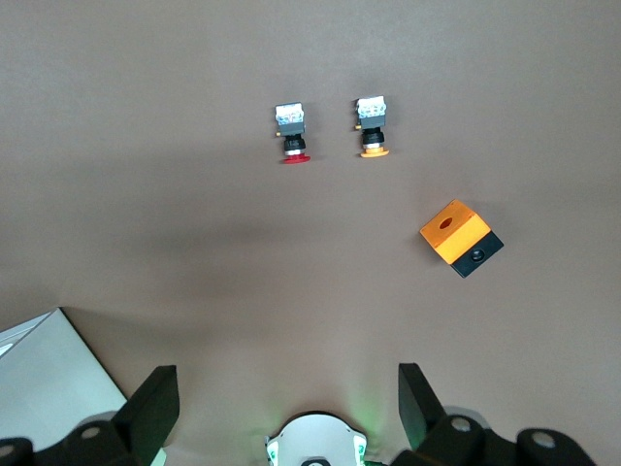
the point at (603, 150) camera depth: 53 cm.
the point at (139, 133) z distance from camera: 51 cm.
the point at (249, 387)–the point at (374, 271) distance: 31 cm.
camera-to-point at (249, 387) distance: 67 cm.
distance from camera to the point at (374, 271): 59 cm.
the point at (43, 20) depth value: 46 cm.
